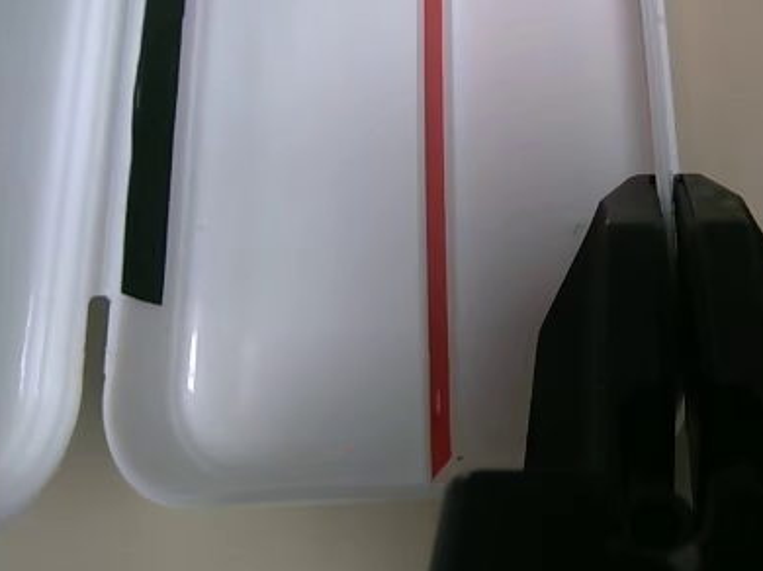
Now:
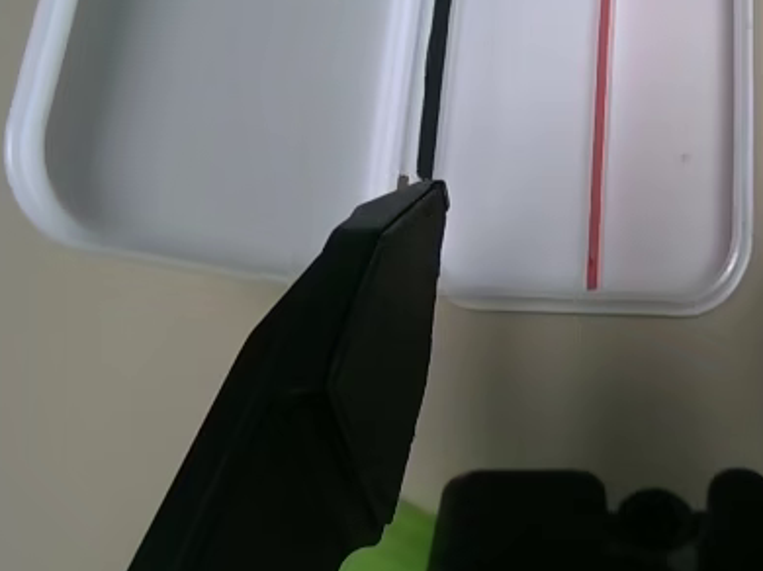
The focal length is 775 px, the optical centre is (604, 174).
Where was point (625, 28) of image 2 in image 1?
[469, 31]
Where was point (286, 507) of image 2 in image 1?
on the gripper
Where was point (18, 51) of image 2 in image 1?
out of view
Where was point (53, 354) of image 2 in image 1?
out of view
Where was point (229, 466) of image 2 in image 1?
on the gripper
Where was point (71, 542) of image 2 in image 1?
out of view
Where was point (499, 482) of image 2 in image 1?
on the gripper
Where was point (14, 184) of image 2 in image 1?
out of view
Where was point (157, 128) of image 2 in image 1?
out of view
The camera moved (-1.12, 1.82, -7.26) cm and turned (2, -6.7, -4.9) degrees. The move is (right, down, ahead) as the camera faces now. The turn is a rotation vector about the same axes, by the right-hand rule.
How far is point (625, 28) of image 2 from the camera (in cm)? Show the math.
In image 1: (469, 31)
Lens distortion: small
Corrected for the turn = (469, 31) rotated by (-2, 6.7, 4.9) degrees = (573, 53)
Shift in x = 573 - 625 = -52 px
Pixels from centre = 573 - 604 = -31 px
Depth = (focal length * move right - pixels from centre * move ahead) / shift = (775 * (-1.12) - (-31) * (-7.26)) / (-52) = (-868 - 225.06) / (-52) = -1093.06 / (-52) = 21.0 cm
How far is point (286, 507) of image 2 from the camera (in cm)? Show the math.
In image 1: it moves with the camera, so can't triangulate
Depth ≈ 7.7 cm
